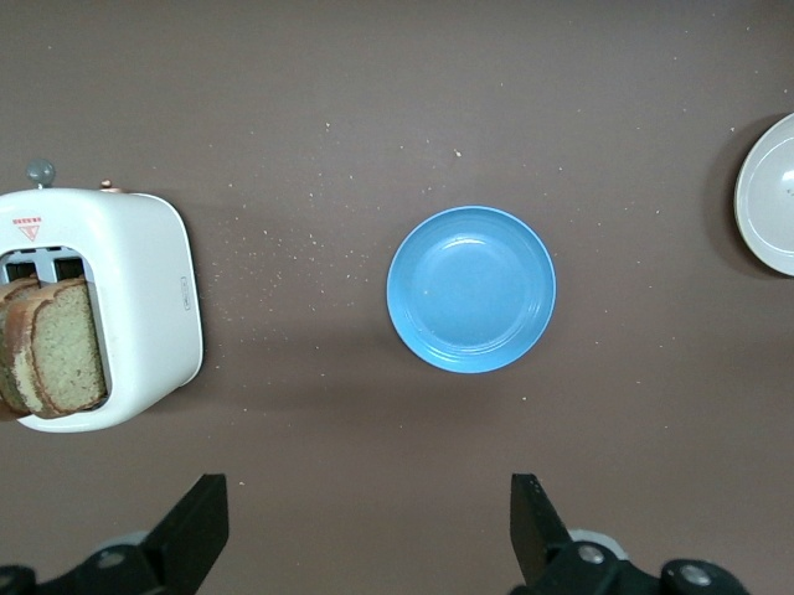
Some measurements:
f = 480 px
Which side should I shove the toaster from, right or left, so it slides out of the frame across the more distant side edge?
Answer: left
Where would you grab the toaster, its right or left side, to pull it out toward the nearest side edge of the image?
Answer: left
